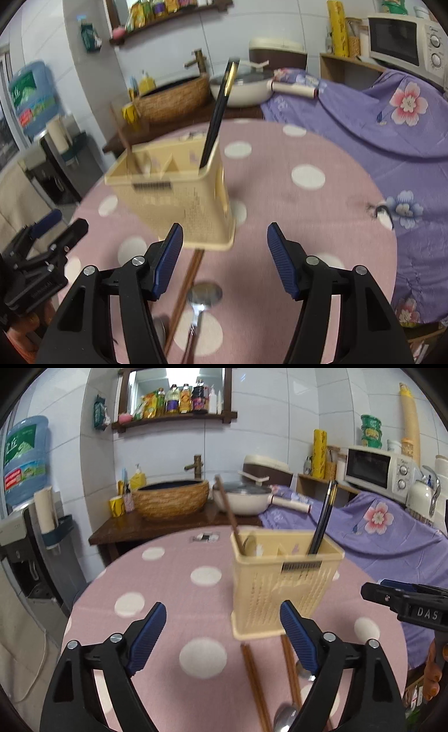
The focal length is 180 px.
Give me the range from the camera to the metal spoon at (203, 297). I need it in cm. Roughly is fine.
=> Around 20 centimeters.
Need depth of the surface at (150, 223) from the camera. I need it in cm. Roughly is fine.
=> Around 24 centimeters.
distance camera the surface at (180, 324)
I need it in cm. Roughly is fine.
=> Around 18 centimeters.
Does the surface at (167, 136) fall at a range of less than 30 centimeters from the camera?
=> No.
